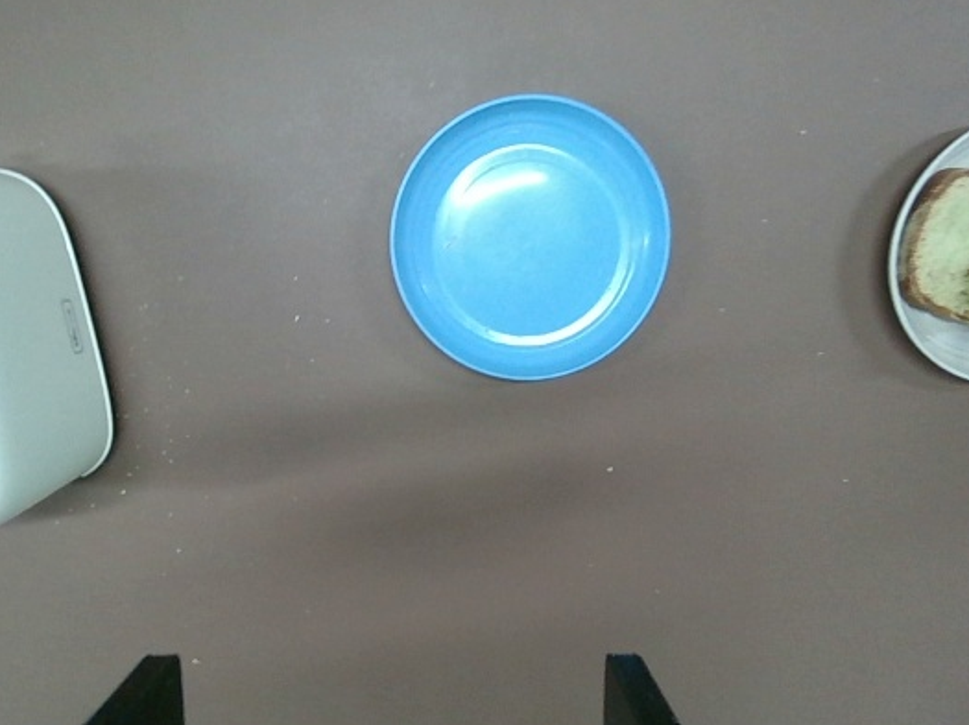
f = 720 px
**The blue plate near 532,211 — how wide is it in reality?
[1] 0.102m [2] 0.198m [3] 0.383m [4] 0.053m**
2

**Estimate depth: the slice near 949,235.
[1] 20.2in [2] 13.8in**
1

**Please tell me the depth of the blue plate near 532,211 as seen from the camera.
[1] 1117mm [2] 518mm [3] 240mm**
2

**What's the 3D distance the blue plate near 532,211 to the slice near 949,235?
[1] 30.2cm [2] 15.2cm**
1

